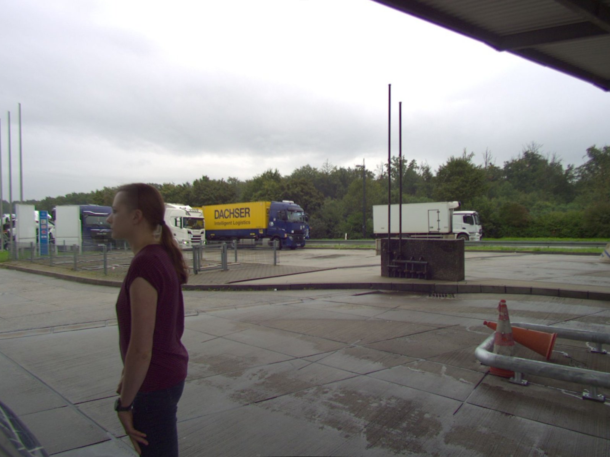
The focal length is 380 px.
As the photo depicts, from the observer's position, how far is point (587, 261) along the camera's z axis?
17.0m

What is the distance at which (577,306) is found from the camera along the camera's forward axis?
23.0 ft

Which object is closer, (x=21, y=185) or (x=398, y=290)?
(x=398, y=290)

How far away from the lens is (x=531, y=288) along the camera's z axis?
8417 millimetres

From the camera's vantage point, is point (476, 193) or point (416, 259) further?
point (476, 193)

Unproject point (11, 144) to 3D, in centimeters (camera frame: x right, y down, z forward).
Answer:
(-2067, -572, 2683)

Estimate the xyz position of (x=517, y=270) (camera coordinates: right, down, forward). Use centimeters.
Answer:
(782, 149, 1396)

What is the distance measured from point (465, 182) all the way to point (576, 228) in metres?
11.5

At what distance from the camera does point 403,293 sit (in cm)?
928

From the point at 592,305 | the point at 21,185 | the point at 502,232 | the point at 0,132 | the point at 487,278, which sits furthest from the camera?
the point at 502,232

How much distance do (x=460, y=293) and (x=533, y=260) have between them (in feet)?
37.7

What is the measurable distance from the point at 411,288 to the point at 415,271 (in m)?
0.79

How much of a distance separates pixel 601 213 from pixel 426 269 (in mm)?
34992

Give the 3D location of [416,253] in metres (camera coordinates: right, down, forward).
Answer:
(2.97, 0.66, 10.16)

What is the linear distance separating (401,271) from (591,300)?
162 inches

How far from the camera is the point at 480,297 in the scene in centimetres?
813

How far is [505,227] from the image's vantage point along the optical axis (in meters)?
40.9

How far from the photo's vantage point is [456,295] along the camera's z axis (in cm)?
873

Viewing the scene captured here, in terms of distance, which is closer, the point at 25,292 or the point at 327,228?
the point at 25,292

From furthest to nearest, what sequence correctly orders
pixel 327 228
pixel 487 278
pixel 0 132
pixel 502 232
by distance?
pixel 327 228 > pixel 502 232 > pixel 0 132 > pixel 487 278

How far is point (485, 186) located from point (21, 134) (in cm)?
4298

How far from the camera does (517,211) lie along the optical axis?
4012 cm

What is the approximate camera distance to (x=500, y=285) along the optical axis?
28.5 feet
